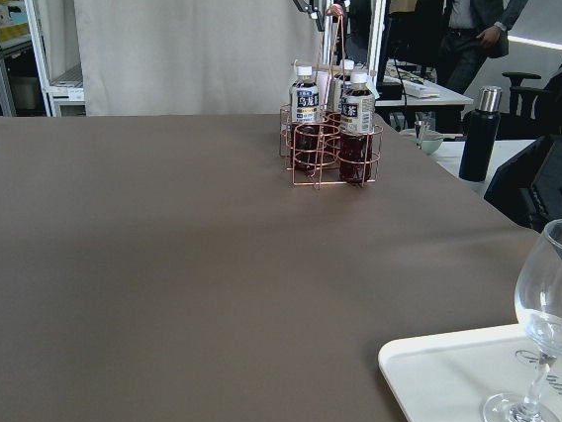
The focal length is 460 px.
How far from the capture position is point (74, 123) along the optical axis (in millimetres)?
1316

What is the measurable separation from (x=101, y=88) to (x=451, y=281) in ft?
5.55

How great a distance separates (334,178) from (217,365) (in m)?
0.56

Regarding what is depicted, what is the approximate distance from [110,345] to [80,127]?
3.056 feet

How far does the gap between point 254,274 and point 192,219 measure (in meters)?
0.20

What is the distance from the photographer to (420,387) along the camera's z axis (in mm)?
460

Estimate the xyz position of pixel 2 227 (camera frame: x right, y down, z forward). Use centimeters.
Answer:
(-45.9, 2.7, 75.2)

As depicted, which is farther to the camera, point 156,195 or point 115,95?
point 115,95

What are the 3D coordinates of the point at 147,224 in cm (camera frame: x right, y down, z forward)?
(-22.4, 2.3, 76.9)

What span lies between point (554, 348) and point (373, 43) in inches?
47.32

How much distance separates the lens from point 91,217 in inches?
31.00

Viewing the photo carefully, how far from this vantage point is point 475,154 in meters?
1.22

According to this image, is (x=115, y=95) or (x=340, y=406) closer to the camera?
(x=340, y=406)

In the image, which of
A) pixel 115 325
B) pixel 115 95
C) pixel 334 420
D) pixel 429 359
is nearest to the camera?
pixel 334 420

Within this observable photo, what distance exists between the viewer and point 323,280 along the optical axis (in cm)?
63.0

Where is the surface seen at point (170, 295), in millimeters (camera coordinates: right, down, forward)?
(-143, 110, 592)

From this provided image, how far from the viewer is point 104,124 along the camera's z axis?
1310mm

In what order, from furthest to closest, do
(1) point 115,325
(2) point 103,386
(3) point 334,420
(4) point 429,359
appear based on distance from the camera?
(1) point 115,325, (4) point 429,359, (2) point 103,386, (3) point 334,420

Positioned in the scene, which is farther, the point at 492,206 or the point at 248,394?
the point at 492,206

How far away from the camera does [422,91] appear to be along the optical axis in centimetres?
224.5

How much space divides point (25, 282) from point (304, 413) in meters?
0.42

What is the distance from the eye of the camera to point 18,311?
21.94 inches

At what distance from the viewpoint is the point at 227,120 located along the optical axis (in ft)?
4.51
